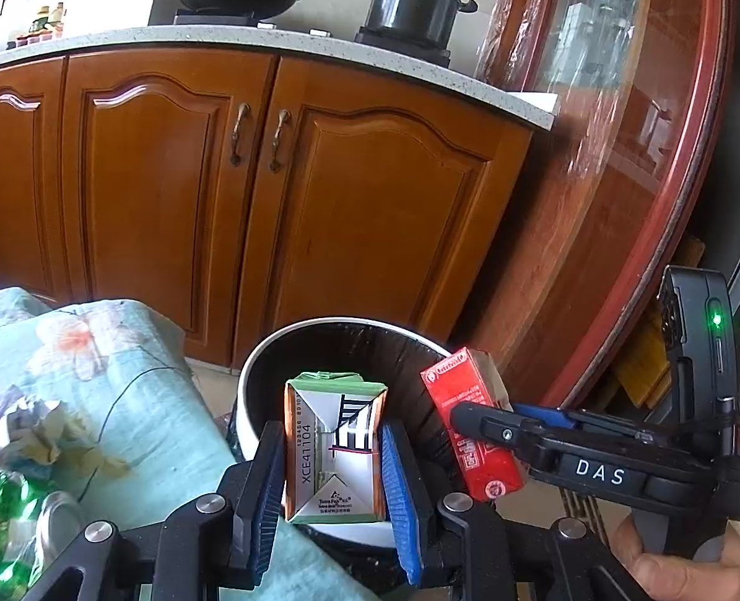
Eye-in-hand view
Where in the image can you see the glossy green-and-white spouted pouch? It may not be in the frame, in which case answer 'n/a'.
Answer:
n/a
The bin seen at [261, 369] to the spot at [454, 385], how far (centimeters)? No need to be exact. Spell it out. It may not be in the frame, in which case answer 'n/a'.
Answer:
Fifteen centimetres.
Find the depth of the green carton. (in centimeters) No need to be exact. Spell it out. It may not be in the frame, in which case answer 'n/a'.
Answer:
Eleven centimetres.
